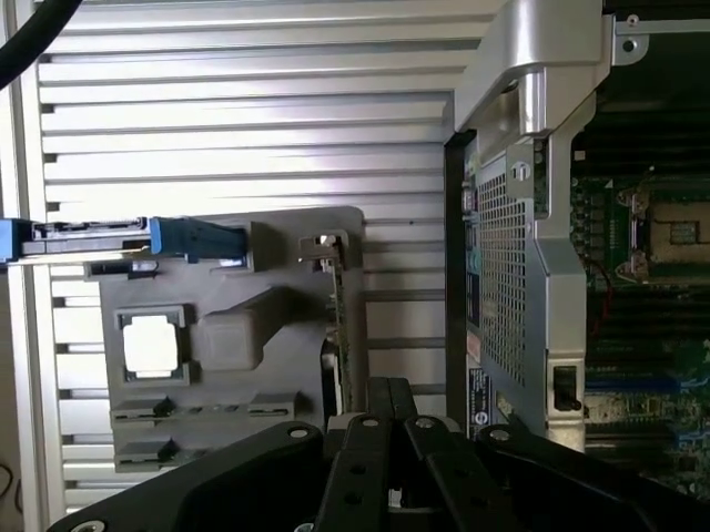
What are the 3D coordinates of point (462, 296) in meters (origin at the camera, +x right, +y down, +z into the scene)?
(0.084, 0.020, 0.339)

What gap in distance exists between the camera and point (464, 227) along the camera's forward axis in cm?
33.6

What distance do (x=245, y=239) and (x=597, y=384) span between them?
290 millimetres

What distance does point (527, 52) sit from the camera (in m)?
0.181

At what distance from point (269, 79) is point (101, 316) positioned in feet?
0.791

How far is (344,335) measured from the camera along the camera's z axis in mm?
300

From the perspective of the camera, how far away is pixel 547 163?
19.8 cm

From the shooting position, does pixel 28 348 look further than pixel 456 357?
Yes

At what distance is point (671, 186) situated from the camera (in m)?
0.326

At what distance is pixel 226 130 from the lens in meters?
0.357

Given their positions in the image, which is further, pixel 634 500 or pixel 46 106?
pixel 46 106

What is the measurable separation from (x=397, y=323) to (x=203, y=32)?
28.5 centimetres

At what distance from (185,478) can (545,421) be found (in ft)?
0.521

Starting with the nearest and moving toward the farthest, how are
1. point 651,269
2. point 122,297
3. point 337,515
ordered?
point 337,515, point 651,269, point 122,297

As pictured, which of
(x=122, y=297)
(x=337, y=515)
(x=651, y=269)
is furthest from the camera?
(x=122, y=297)

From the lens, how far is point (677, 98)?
11.87 inches

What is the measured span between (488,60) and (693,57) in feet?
0.335

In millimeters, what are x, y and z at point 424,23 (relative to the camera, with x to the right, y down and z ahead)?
(56, -197, 344)

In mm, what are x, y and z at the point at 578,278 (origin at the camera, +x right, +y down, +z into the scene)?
(95, 3, 183)

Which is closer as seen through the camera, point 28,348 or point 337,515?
point 337,515

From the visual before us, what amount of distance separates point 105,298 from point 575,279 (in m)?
0.346

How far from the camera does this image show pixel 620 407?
1.110 ft

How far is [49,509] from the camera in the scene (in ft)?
1.239
